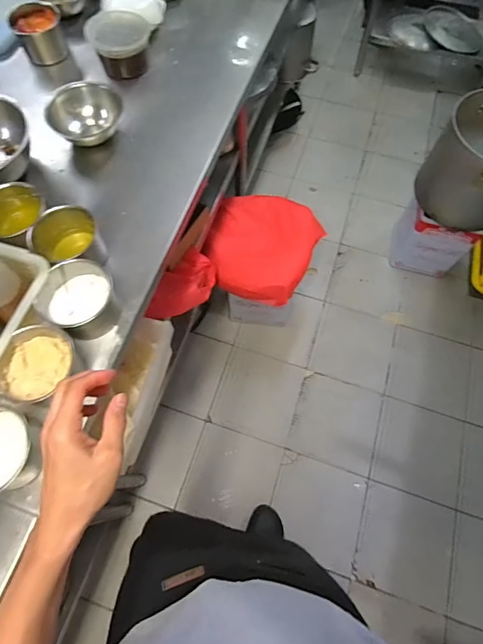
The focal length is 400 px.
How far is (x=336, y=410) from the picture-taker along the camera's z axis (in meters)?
1.55

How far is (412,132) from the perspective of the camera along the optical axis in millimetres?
2018

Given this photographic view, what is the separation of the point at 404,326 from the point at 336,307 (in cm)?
29.3

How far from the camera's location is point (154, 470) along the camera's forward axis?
1.45 metres

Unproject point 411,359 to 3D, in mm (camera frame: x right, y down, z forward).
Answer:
(674, 143, 1590)

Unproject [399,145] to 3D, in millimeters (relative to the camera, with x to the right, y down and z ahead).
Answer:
(824, -922, 1994)

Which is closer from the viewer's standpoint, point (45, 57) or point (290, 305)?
point (45, 57)

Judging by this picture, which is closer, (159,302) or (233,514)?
(159,302)

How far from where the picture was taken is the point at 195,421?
1.51 metres

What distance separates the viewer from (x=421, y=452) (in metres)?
1.49

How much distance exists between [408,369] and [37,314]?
1.36 m

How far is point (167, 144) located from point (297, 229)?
509 millimetres

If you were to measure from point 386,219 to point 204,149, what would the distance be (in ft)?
3.92

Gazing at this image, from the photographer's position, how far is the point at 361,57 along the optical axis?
2.03m

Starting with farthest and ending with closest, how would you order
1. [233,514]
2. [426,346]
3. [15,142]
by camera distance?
[426,346], [233,514], [15,142]

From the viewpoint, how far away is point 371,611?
4.294 feet

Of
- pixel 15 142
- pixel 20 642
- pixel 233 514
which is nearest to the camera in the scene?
pixel 20 642

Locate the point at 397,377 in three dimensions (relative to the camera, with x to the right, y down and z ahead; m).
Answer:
(0.606, 0.207, 1.559)

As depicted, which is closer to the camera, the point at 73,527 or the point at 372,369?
the point at 73,527

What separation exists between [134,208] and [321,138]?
1.51m

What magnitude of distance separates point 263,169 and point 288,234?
853 mm

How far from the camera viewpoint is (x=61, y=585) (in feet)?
1.24

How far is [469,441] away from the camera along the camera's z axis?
1.46 metres
